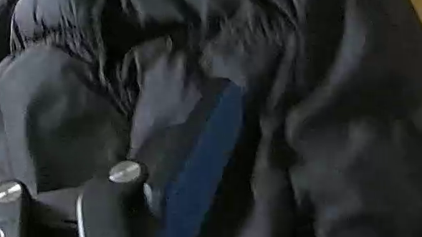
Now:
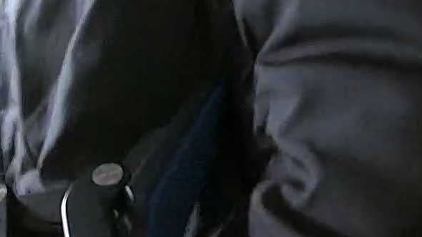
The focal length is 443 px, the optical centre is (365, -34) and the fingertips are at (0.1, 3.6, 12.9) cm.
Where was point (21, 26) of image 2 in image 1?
[35, 120]
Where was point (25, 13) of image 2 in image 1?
[41, 110]
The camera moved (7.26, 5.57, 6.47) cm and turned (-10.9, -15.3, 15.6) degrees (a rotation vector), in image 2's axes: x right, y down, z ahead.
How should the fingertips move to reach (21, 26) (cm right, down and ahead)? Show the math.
Match in image 1: (35, 120)
Lens distortion: too large to triangulate
Estimated depth ≈ 17.1 cm
Right of the camera ≈ -17.3 cm
Down from the camera ≈ 3.0 cm
From the fingertips = (right, down, depth) − fingertips = (-17.3, 3.0, 17.1) − (0.1, 3.6, 12.9) = (-17.4, -0.6, 4.2) cm
Between the fingers? no
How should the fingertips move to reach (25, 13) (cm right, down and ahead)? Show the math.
Match in image 1: (41, 110)
Lens distortion: too large to triangulate
Estimated depth ≈ 17.3 cm
Right of the camera ≈ -17.2 cm
Down from the camera ≈ 2.4 cm
From the fingertips = (right, down, depth) − fingertips = (-17.2, 2.4, 17.3) − (0.1, 3.6, 12.9) = (-17.3, -1.2, 4.4) cm
Between the fingers? no
